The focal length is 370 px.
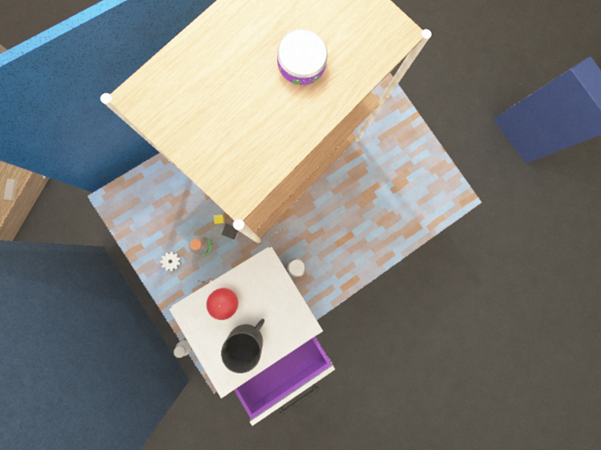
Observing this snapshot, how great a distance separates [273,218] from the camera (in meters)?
1.205

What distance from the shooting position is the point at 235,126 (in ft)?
2.039

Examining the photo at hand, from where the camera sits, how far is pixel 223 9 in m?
0.638

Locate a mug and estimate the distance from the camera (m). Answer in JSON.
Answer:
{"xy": [243, 348], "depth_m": 0.950}

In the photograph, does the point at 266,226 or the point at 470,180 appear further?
the point at 470,180

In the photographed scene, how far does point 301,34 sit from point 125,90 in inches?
12.11

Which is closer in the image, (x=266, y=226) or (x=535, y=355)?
(x=266, y=226)

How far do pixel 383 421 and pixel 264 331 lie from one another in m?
1.198

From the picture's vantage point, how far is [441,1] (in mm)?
2024

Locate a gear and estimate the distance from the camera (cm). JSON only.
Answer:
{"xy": [167, 261], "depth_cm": 116.8}

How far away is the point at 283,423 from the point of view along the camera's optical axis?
1786mm

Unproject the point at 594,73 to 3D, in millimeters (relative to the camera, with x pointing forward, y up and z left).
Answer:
(1442, 612, -1184)

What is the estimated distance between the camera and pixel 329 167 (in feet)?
4.086

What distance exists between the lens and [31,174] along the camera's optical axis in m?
1.681

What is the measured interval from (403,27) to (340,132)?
0.318 meters

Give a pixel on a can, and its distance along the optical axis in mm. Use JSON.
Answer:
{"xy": [296, 267], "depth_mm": 1077}

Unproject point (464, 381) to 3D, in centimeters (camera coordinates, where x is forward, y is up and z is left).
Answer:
(185.3, -77.9, -81.9)

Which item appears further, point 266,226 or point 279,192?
point 266,226

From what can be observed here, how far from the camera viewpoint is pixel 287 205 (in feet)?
3.974

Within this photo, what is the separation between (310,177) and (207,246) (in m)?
0.399
